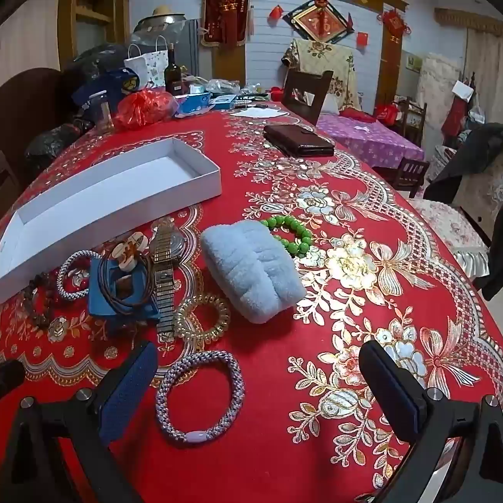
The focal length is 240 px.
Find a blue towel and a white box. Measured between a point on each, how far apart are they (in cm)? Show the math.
Blue towel: at (249, 264), depth: about 15.1 cm
White box: at (131, 189), depth: about 30.3 cm
Difference in the image plane: about 21.5 cm
Depth difference = 30.3 - 15.1 = 15.2 cm
Straight-line distance = sqrt(difference in the image plane^2 + depth difference^2) = sqrt(21.5^2 + 15.2^2) = 26.3 cm
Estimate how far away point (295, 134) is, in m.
0.407
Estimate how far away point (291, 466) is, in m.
0.104
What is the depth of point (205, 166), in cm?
29.5
